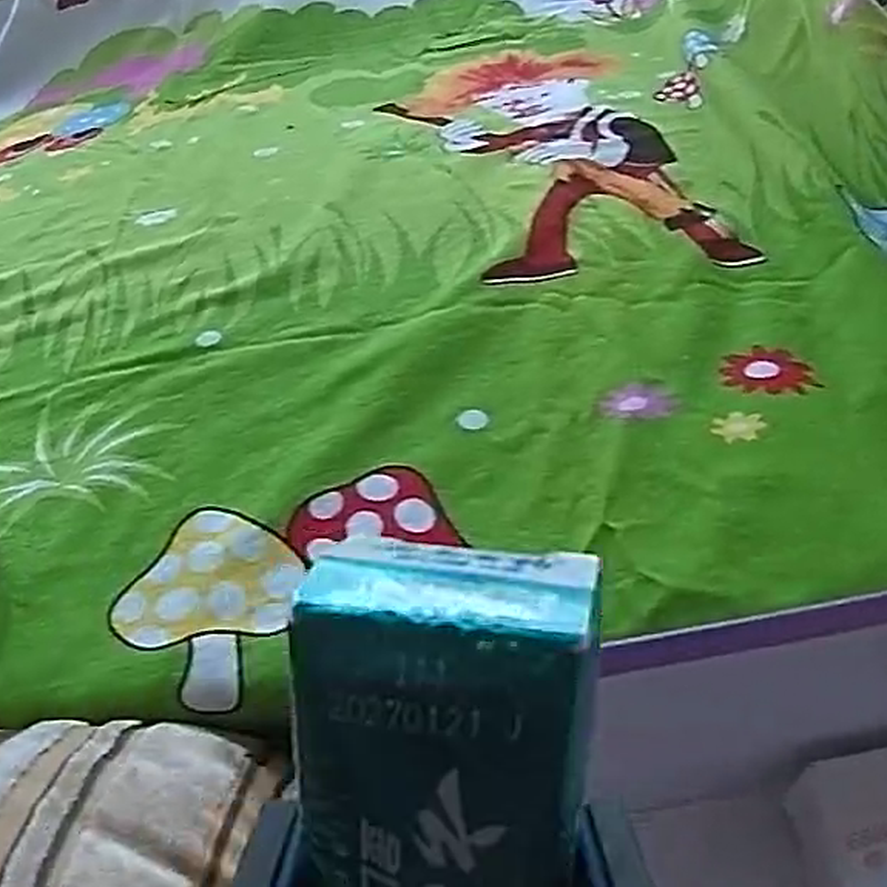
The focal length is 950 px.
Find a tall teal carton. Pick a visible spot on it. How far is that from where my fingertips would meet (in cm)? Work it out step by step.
Where the fingertips would meet: at (455, 838), depth ≈ 12.9 cm
Tall teal carton: at (440, 807), depth ≈ 9.7 cm
Ahead = object depth − fingertip depth = 9.7 − 12.9 = -3.2 cm
Right of the fingertips ≈ -0.2 cm
Down from the fingertips ≈ -1.3 cm
Straight-line distance = √(ahead² + right² + down²) = √((-3.2)² + (-0.2)² + (-1.3)²) = 3.5 cm
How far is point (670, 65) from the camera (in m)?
0.488
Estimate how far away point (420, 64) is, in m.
0.528
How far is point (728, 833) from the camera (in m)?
0.321
